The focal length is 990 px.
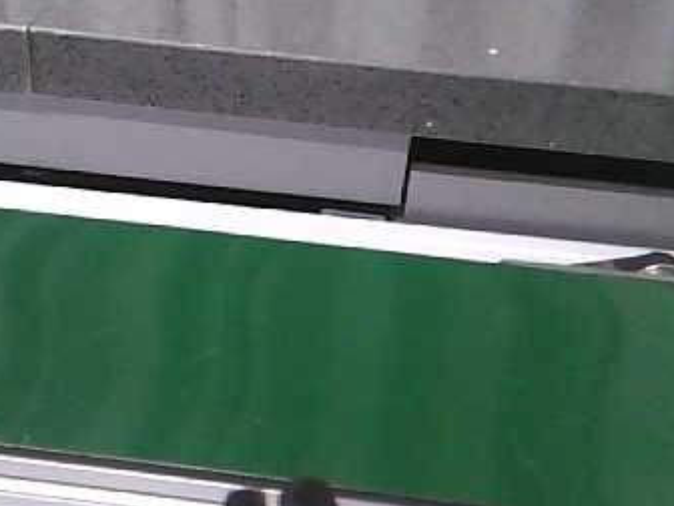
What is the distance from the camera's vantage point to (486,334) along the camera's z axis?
1.173ft

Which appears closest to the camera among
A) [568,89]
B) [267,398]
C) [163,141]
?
[267,398]

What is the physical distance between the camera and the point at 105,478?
275mm

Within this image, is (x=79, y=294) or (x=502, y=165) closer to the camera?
(x=79, y=294)

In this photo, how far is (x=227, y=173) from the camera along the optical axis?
597mm

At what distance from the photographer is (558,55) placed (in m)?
0.600

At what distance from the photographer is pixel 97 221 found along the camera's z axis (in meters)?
0.403

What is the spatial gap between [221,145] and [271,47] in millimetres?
66

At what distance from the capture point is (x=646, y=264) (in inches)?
16.68

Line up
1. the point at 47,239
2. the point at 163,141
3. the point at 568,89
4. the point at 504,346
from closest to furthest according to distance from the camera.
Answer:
the point at 504,346 → the point at 47,239 → the point at 568,89 → the point at 163,141

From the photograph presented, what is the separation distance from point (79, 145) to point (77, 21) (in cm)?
7.2

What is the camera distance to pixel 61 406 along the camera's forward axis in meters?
0.295

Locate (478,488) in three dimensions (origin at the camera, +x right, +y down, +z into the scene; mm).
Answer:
(40, 67, 282)

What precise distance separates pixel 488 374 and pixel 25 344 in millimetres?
155

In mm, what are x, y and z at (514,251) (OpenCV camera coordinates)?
(102, 0, 581)

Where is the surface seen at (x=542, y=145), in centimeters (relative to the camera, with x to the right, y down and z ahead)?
(11.4, -6.0, 56.6)

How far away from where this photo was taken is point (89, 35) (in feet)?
1.797

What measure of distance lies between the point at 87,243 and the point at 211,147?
8.29 inches

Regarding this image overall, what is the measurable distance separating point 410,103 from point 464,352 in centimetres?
24.4

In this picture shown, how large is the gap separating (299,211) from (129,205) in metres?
0.104

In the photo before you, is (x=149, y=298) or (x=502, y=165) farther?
(x=502, y=165)

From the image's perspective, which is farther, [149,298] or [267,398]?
[149,298]

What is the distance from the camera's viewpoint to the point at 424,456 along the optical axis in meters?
0.293
